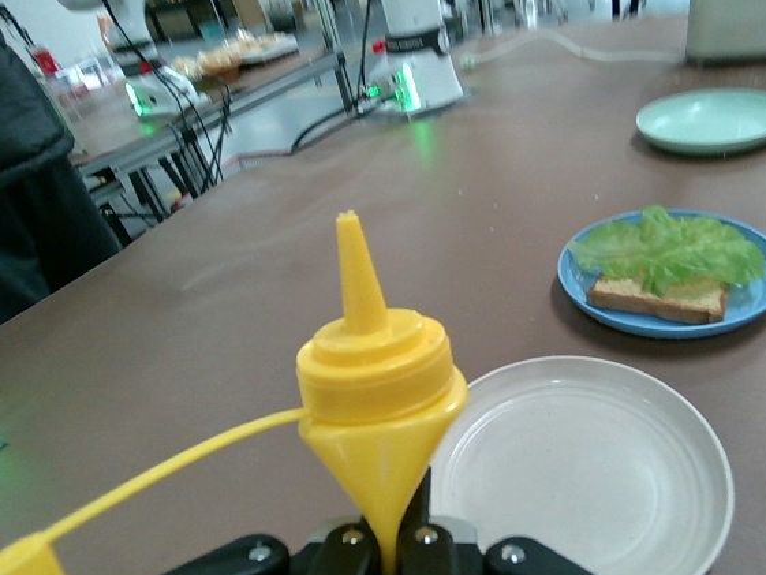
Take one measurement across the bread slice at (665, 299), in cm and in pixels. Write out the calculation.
True size ~ 11.5 cm
Endpoints: (587, 297), (726, 301)
Apparent size = sqrt((726 - 587)**2 + (301 - 297)**2) = 139 px
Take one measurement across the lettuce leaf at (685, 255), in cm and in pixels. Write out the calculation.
True size ~ 15.8 cm
Endpoints: (588, 234), (764, 273)
Apparent size = sqrt((764 - 588)**2 + (273 - 234)**2) = 180 px
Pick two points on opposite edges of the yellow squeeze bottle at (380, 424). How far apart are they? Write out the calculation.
True size ~ 3.3 cm
Endpoints: (304, 402), (439, 441)
Apparent size = sqrt((439 - 304)**2 + (441 - 402)**2) = 141 px
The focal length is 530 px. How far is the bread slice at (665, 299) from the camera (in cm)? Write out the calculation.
Distance = focal length * true size / apparent size = 530 * 11.5 / 139 = 43.8 cm
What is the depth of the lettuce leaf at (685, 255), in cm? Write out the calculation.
Distance = focal length * true size / apparent size = 530 * 15.8 / 180 = 46.5 cm
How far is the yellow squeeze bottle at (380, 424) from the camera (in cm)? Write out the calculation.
Distance = focal length * true size / apparent size = 530 * 3.3 / 141 = 12.4 cm
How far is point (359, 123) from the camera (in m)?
1.105
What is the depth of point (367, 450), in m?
0.118
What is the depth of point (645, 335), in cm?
44.1
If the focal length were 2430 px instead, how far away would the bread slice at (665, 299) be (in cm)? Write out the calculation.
Distance = focal length * true size / apparent size = 2430 * 11.5 / 139 = 201.0 cm
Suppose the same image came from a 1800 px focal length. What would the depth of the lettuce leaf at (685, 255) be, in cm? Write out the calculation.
Distance = focal length * true size / apparent size = 1800 * 15.8 / 180 = 158.0 cm
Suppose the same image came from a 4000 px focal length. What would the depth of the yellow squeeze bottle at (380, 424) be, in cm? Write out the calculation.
Distance = focal length * true size / apparent size = 4000 * 3.3 / 141 = 93.6 cm
